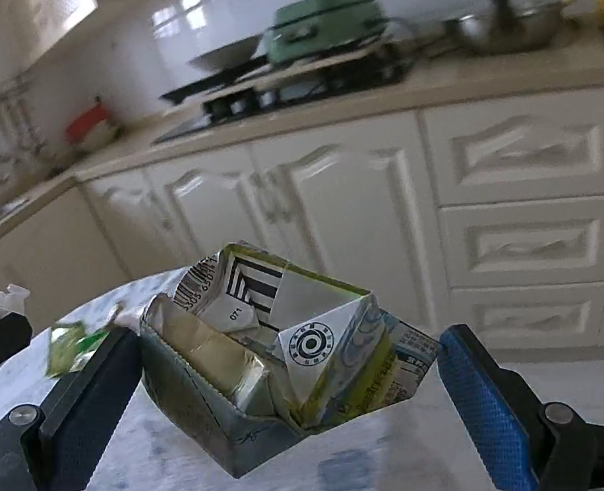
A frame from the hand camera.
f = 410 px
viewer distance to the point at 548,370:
924mm
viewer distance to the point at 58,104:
1651mm
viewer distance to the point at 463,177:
749mm
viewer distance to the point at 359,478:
231mm
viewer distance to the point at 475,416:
86mm
